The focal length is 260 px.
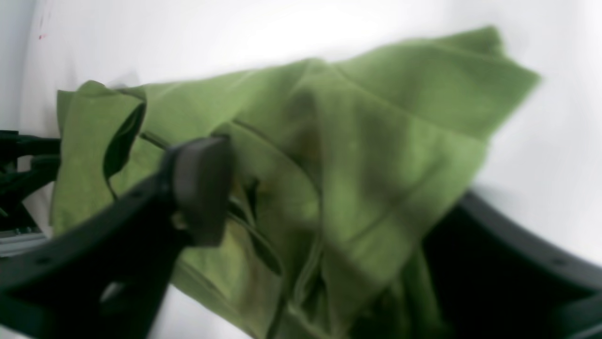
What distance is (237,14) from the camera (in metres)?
0.176

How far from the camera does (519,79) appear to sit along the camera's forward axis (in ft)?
0.312

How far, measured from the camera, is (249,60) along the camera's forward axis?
0.170m

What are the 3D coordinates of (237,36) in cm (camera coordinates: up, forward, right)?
(9.1, 17.6, -4.5)

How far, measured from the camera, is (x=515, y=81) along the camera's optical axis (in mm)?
95

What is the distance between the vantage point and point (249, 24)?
170 millimetres

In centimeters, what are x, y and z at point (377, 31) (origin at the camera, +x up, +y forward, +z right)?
(6.7, 12.4, 3.6)

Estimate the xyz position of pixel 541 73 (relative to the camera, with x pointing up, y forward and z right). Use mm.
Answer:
(35, 92, 87)

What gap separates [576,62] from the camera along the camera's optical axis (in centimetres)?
8.7

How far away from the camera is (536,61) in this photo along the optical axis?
0.093m

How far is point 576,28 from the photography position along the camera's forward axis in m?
0.087

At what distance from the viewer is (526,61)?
9.4 centimetres
